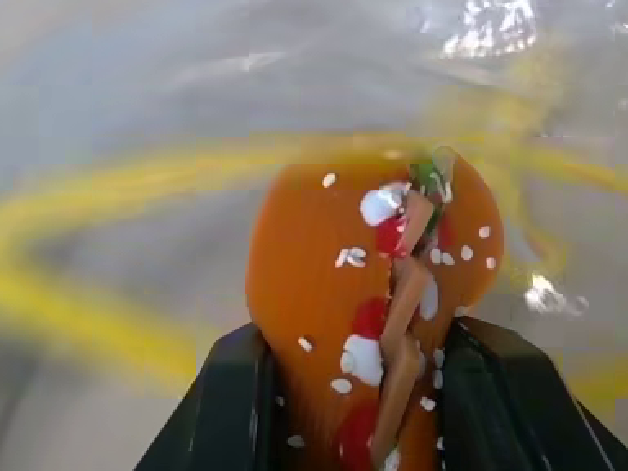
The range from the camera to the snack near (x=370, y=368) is 7.0 centimetres.
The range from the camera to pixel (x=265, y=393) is 6.8 centimetres.
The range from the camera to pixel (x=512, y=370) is 6.9 centimetres.
